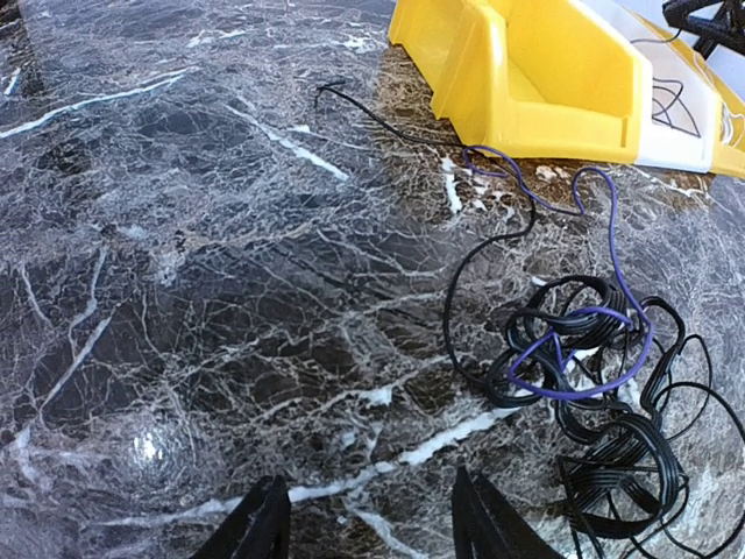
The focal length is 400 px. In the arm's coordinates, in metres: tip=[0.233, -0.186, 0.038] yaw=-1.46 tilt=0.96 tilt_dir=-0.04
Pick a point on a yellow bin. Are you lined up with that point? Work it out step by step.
Yellow bin: pixel (531, 78)
Spot straight below the gripper: (351, 493)
Error right in the picture ≈ 0.138 m
Error up in the picture ≈ 0.271 m
Picture right, in the arm's axes = (cos(yaw), sin(yaw)) = (cos(-1.46), sin(-1.46)) = (0.111, -0.994)
Picture up, in the arm's axes = (-sin(yaw), cos(yaw)) = (0.994, 0.111)
Move = error right × picture right + error up × picture up = 0.138 × (0.111, -0.994) + 0.271 × (0.994, 0.111) = (0.285, -0.107) m
Target = tip + move = (0.233, -0.186) + (0.285, -0.107) = (0.518, -0.293) m
Length of the move = √(0.285² + (-0.107)²) = 0.304 m
Lined up (within 0.02 m)? 0.304 ≥ 0.02, so no
